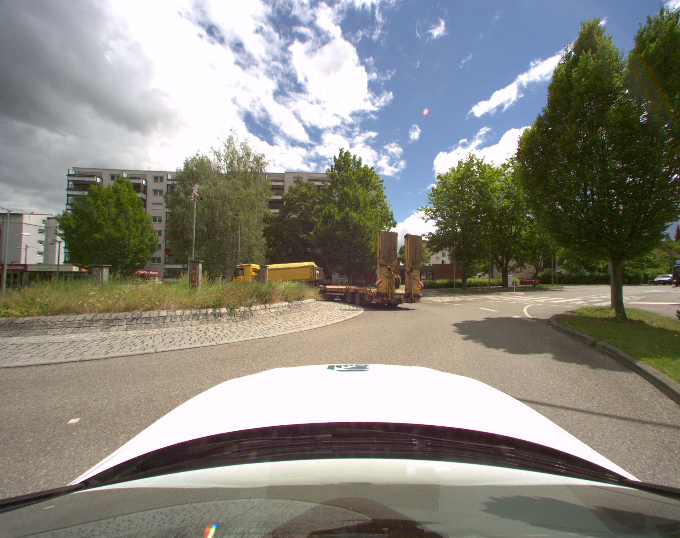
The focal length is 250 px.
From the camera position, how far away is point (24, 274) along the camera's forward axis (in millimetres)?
29982

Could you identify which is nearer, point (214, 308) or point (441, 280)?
point (214, 308)

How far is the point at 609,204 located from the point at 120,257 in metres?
30.3

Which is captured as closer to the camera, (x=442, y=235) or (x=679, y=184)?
(x=679, y=184)

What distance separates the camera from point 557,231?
8884 mm

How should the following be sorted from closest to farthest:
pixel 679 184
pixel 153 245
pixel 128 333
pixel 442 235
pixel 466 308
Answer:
pixel 128 333, pixel 679 184, pixel 466 308, pixel 153 245, pixel 442 235

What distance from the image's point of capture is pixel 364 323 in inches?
304

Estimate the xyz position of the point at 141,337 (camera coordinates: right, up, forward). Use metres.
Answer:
(-4.35, -1.48, 5.44)

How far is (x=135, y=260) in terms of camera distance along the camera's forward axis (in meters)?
22.8

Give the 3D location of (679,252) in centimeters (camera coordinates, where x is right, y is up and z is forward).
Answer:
(7608, 340, 5775)

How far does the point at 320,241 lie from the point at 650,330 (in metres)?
21.3

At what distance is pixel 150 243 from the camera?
22600mm

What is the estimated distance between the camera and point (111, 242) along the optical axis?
20027mm

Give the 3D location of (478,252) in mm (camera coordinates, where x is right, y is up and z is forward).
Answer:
(15442, 1702, 29268)

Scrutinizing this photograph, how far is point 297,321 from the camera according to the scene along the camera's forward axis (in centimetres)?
764

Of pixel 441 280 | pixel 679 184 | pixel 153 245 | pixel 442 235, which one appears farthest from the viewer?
pixel 441 280

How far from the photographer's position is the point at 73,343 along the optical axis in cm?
510

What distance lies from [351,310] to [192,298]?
5.63 meters

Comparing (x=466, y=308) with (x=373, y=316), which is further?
(x=466, y=308)

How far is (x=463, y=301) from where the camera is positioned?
1746 cm

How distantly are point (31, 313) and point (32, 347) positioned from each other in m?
2.56

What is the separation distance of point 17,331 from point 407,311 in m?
11.3

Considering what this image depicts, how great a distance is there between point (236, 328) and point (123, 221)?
2167 centimetres
